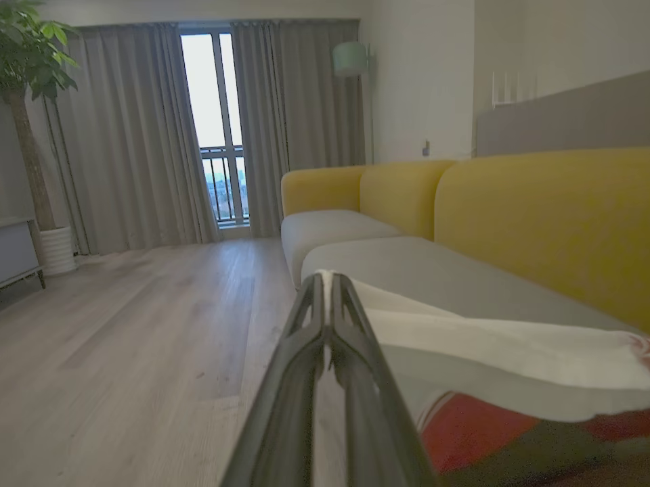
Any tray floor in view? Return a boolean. False
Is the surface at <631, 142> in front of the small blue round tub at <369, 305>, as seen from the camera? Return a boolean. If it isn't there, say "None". None
